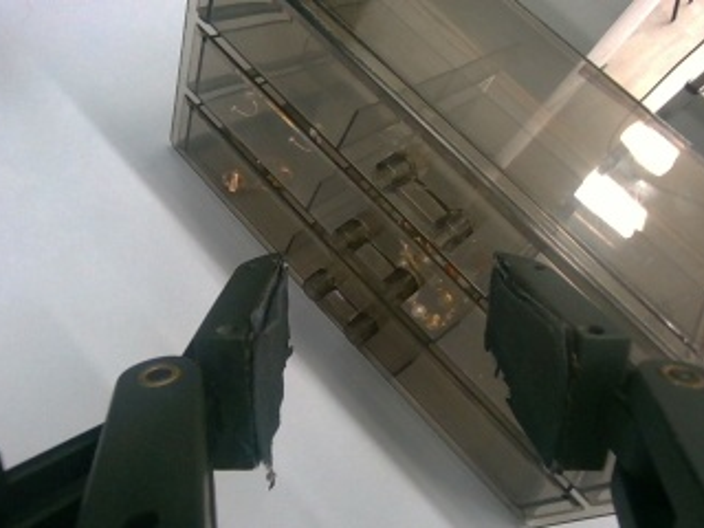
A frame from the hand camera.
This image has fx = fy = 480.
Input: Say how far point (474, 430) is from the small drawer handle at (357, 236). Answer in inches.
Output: 3.5
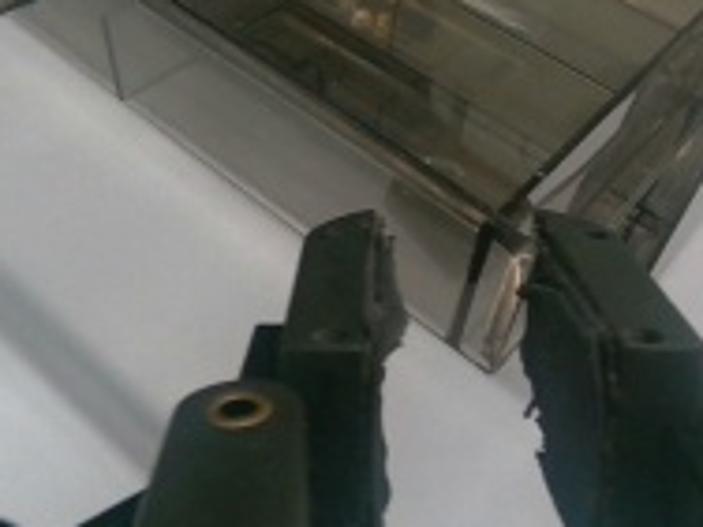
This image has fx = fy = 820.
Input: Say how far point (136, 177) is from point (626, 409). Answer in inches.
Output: 6.9
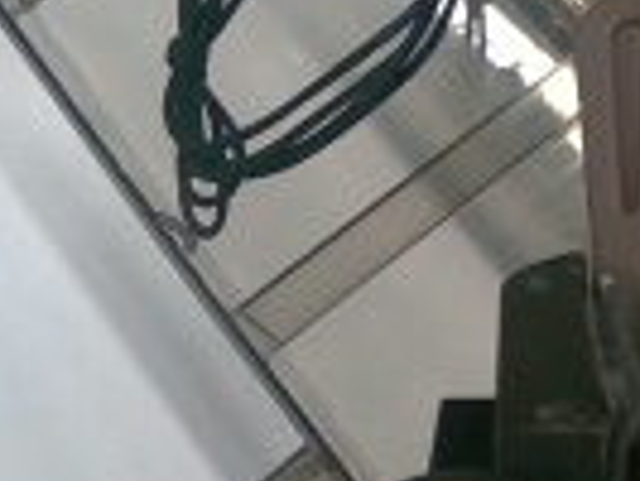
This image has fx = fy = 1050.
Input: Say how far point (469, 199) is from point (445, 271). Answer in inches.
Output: 0.7
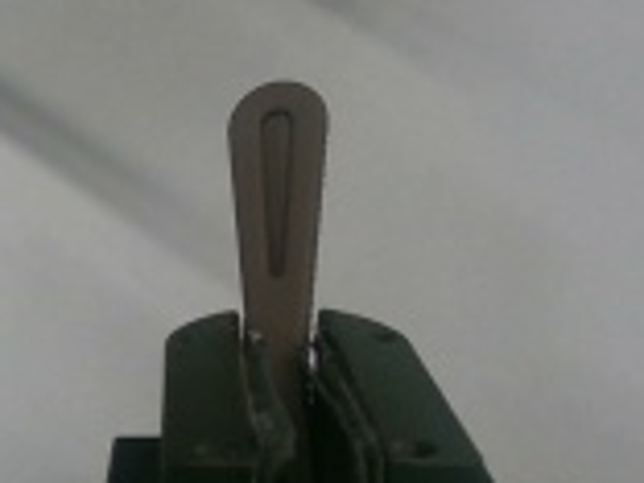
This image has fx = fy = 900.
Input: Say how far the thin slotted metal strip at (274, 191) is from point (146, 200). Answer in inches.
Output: 4.1
